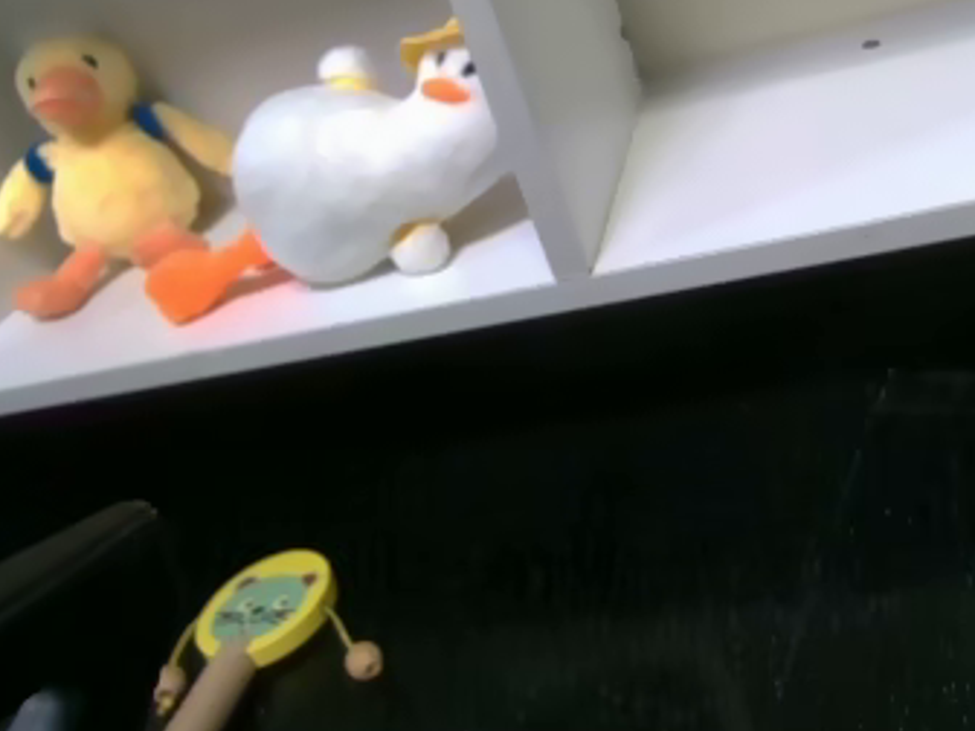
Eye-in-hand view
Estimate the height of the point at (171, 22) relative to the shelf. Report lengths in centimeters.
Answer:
It's 9.5 centimetres up.
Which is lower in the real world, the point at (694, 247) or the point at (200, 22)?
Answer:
It's the point at (694, 247).
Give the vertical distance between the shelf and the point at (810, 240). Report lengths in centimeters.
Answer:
It's 0.0 centimetres up.
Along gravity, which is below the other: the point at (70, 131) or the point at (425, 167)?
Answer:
The point at (425, 167) is lower.
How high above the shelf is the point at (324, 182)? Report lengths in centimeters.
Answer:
It's 4.5 centimetres up.
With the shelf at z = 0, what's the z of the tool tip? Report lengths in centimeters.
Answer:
The tips are 8.1 centimetres up.
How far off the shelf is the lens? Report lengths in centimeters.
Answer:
The camera is at 15.2 centimetres.
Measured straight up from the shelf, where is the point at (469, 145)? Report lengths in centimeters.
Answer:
It's 4.2 centimetres up.
